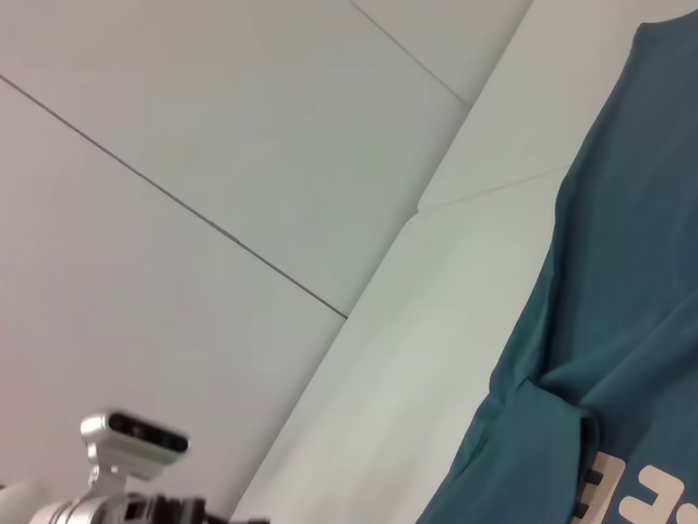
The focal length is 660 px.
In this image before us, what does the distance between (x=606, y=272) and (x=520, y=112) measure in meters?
0.400

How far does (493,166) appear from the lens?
0.817 m

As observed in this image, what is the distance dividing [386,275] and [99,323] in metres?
0.370

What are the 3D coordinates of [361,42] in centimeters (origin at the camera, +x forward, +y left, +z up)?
(95.8, -0.9, 32.2)

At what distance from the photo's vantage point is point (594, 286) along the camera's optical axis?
1.641 feet

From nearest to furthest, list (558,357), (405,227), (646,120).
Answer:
(558,357)
(646,120)
(405,227)

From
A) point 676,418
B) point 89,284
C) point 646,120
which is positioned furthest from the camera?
point 89,284

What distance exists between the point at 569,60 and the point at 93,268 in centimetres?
63.2

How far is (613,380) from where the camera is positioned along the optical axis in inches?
15.99

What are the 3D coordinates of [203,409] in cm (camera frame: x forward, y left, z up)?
(86.1, 19.7, -18.8)

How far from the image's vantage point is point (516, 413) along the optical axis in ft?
1.511

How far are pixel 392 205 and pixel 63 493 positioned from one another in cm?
56.7

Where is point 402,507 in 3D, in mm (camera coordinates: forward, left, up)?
(551, -40, -200)

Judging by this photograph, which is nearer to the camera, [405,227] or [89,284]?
[89,284]

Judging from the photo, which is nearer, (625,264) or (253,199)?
(625,264)

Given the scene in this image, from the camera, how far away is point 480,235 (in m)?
0.732

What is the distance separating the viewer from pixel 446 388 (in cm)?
60.3

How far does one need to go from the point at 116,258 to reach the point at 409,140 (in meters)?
0.448

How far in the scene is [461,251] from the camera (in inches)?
29.45

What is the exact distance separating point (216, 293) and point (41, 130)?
28.3 centimetres

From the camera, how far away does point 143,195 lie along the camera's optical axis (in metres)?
0.835

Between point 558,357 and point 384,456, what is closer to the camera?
point 558,357

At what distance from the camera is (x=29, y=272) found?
2.570 feet
